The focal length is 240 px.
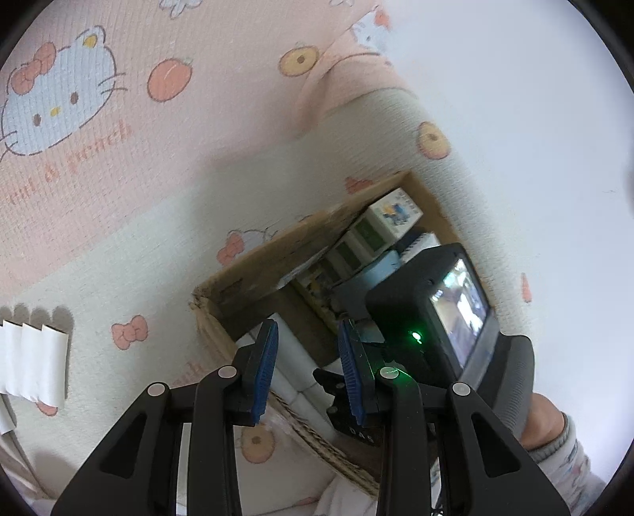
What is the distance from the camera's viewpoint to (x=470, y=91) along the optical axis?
0.271 meters

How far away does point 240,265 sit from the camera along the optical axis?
14.2 cm

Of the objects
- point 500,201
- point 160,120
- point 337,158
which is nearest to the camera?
point 160,120

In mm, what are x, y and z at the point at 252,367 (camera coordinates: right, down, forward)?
(-22, 39, 83)

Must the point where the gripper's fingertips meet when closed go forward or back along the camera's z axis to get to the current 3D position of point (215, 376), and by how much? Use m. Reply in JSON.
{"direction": "back", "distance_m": 0.056}

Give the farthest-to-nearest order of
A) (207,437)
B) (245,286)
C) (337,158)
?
(337,158) > (245,286) > (207,437)

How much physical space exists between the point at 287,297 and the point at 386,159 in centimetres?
23.9

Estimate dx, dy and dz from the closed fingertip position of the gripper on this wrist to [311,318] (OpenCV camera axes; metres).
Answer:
(-0.001, 0.044, 0.209)

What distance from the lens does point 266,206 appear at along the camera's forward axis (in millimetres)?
388

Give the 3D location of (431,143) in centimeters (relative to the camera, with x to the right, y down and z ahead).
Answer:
(16.2, -16.1, 27.3)

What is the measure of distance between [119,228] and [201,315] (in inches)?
10.54

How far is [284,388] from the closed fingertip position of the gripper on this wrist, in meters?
0.168

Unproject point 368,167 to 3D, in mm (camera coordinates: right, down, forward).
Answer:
(85, -143, 340)

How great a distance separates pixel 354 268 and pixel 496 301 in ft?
0.725

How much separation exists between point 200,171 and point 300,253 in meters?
0.256

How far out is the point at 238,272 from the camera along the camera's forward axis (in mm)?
144

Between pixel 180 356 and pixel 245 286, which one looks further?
pixel 180 356

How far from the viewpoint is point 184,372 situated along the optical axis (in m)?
0.255

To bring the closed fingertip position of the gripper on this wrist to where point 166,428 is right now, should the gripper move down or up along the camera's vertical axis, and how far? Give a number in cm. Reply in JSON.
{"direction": "down", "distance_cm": 1.7}

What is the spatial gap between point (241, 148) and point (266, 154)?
0.161 feet

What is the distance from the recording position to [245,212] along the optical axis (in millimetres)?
369

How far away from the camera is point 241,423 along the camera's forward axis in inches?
2.61

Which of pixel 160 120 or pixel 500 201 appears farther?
pixel 500 201

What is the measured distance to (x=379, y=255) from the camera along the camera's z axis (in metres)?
0.273

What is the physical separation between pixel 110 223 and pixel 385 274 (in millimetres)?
377

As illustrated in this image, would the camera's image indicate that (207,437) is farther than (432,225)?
No

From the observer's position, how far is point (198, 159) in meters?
0.336
